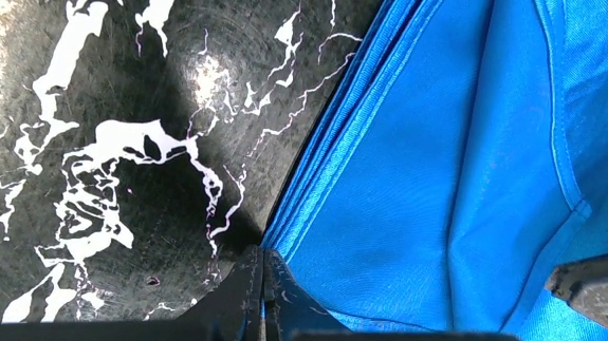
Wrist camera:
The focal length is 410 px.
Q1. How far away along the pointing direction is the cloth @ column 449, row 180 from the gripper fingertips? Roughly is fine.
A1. 3 centimeters.

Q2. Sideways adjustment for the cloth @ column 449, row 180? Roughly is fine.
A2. Right: 7 centimeters.

